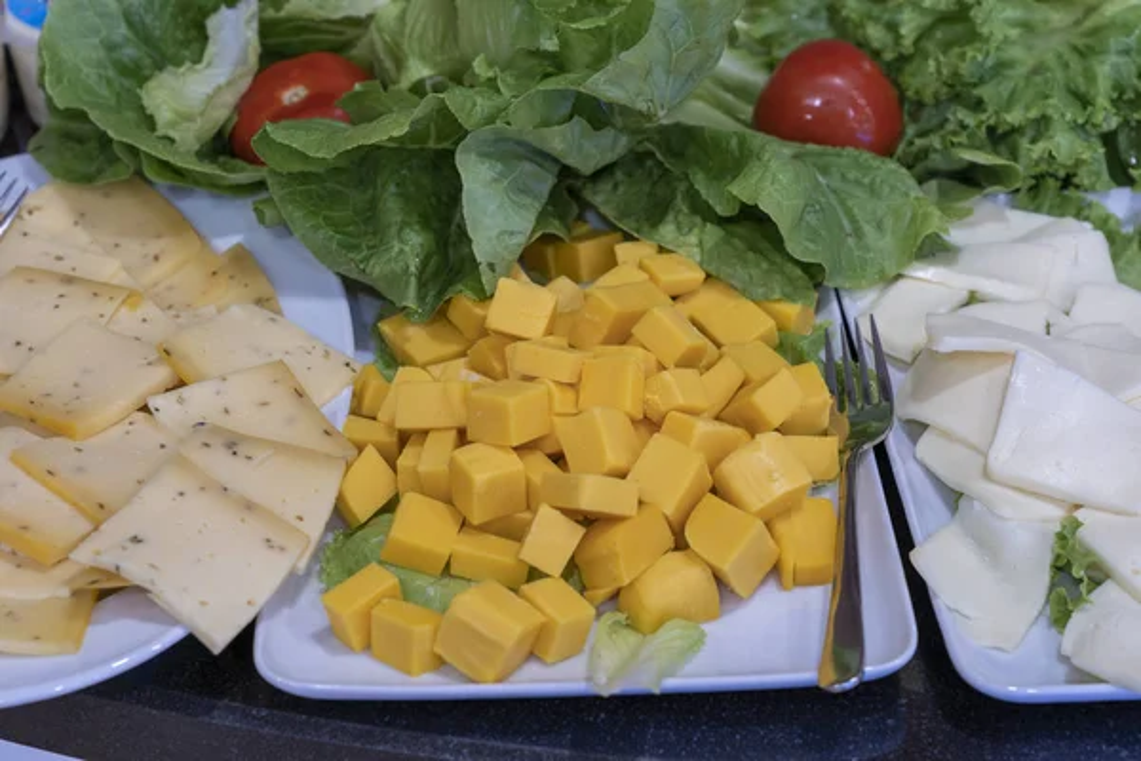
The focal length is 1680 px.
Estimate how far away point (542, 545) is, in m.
0.652
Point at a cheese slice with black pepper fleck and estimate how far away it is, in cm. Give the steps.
Pixel: (196, 550)
Edges: (109, 520), (282, 579)
Size in the image = √((282 − 109)² + (579 − 520)²) = 183 px
Physical size ≈ 6.9 cm
Distance from the camera = focal length × physical size / size in the image = 1680 × 6.9 / 183 = 63.3 cm
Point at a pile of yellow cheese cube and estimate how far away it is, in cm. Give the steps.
Pixel: (582, 459)
Edges: (324, 600), (818, 371)
Size in the image = √((818 − 324)² + (600 − 371)²) = 544 px
Physical size ≈ 22.1 cm
Distance from the camera = focal length × physical size / size in the image = 1680 × 22.1 / 544 = 68.2 cm
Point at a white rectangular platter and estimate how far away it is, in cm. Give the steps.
Pixel: (723, 661)
Edges: (261, 672), (906, 598)
Size in the image = √((906 − 261)² + (672 − 598)²) = 649 px
Physical size ≈ 24.5 cm
Distance from the camera = focal length × physical size / size in the image = 1680 × 24.5 / 649 = 63.4 cm
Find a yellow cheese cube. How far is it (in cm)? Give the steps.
Pixel: (487, 632)
Edges: (440, 655), (535, 609)
Size in the image = √((535 − 440)² + (655 − 609)²) = 106 px
Physical size ≈ 3.9 cm
Distance from the camera = focal length × physical size / size in the image = 1680 × 3.9 / 106 = 61.8 cm
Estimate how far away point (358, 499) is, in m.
0.687
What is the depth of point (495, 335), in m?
0.741
